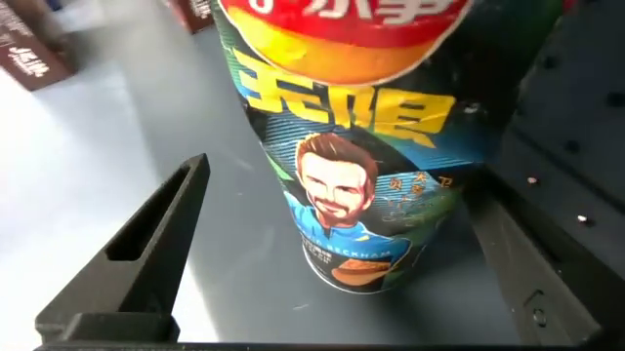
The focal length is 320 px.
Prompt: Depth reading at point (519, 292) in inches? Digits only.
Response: 3.3

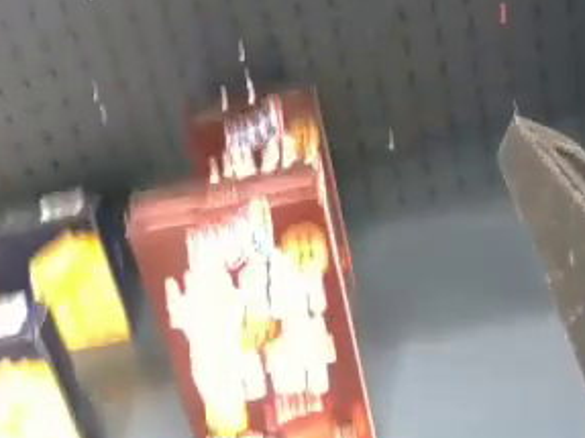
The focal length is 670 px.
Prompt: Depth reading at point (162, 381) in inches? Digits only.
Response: 16.9

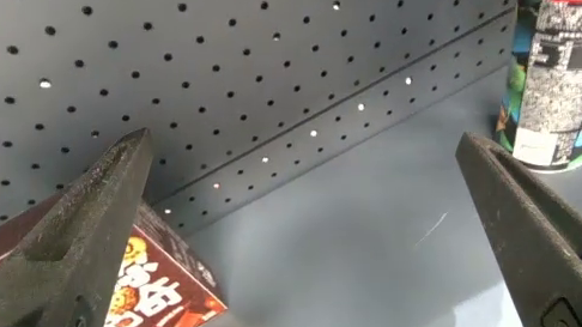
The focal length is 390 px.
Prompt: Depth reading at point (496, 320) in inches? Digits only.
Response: 10.6

